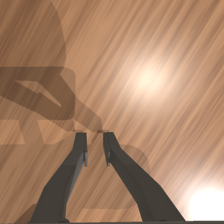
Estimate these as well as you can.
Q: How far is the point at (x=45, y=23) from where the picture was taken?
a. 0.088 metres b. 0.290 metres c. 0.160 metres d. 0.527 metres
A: c. 0.160 metres
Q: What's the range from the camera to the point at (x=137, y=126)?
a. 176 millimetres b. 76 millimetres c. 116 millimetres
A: a. 176 millimetres
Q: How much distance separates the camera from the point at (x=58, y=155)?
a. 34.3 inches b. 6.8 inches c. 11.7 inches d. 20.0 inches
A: b. 6.8 inches
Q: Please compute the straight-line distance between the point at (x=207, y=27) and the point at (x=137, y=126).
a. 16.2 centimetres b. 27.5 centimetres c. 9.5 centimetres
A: c. 9.5 centimetres
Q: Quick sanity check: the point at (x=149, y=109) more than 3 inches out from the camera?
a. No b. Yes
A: b. Yes
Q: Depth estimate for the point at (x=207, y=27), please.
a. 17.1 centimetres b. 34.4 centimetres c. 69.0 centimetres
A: a. 17.1 centimetres
